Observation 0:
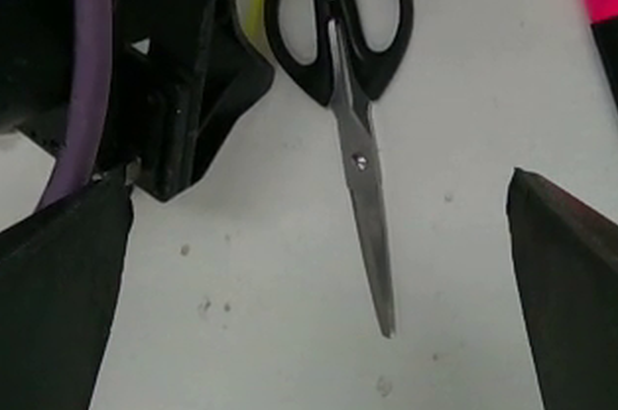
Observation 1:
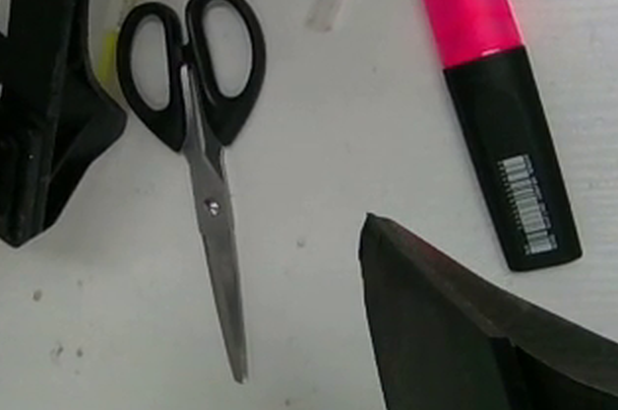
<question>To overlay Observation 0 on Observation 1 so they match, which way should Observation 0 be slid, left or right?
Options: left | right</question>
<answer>left</answer>
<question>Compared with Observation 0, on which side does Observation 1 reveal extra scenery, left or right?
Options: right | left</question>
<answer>right</answer>
